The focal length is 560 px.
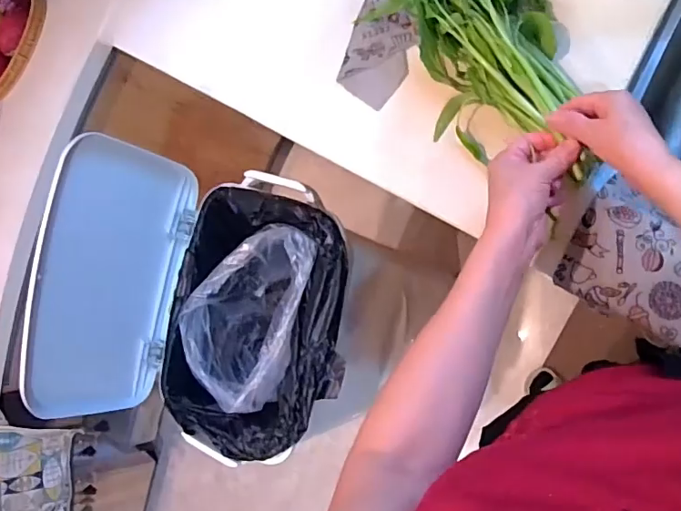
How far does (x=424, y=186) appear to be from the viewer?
1.980 feet

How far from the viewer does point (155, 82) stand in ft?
3.584

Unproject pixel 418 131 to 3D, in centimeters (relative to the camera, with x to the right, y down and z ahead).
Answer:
(8.4, -13.9, 61.1)

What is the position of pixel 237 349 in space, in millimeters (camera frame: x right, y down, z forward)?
(-182, 157, 941)

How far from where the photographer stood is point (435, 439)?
38.8 cm

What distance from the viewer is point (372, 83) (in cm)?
63.8

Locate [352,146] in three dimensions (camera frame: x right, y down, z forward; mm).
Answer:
(12, -125, 640)

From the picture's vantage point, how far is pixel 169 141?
121.5 cm

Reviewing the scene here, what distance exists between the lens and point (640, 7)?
1.679 feet

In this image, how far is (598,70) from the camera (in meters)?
0.529

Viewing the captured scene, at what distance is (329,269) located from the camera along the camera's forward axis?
0.722m

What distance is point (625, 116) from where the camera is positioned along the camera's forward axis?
1.261ft
